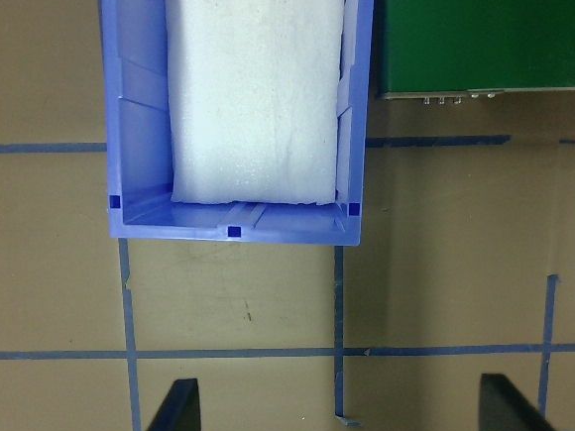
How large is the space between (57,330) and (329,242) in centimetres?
36.3

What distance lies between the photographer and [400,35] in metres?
0.41

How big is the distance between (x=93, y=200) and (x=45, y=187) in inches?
2.14

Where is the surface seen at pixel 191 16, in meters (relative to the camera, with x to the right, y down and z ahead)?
(-0.091, -0.191, 0.444)

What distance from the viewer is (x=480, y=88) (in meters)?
0.41

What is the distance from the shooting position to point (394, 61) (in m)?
0.41

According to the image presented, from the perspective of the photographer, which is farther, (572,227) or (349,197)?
(572,227)

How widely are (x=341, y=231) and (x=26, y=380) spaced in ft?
1.43

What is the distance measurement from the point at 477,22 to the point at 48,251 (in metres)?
0.50

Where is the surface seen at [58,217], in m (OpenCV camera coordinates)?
(-0.253, 0.002, 0.516)

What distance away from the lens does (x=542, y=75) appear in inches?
15.95

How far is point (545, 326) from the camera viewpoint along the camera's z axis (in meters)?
0.52

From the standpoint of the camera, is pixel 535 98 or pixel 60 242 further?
pixel 60 242

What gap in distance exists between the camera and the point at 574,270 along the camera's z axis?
1.662 feet

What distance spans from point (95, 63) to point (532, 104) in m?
0.46

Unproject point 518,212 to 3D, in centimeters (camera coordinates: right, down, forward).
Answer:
(25.6, -0.3, 49.8)

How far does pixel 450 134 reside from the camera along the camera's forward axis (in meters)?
0.49

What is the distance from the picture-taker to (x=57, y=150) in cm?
50.5

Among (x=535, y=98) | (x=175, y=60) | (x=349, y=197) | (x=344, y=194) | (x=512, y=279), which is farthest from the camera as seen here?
(x=512, y=279)

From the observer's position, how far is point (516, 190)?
0.49 meters

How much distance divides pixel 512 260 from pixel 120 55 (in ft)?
1.46

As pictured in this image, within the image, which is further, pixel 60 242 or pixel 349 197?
pixel 60 242

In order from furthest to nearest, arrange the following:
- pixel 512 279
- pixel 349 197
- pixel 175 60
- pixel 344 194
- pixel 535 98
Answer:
pixel 512 279, pixel 535 98, pixel 175 60, pixel 344 194, pixel 349 197
